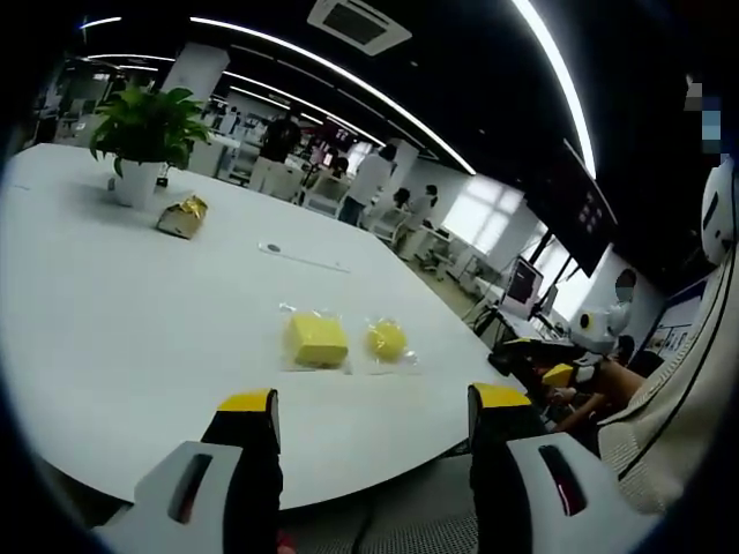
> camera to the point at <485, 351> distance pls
approx. 77.0 centimetres
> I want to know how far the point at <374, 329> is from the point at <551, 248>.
approx. 499.7 centimetres
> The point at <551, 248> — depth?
approx. 394.9 centimetres
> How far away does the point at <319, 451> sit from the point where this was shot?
approx. 23.7 centimetres
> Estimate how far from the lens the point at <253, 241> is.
approx. 61.6 centimetres
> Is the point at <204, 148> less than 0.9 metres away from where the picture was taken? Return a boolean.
false
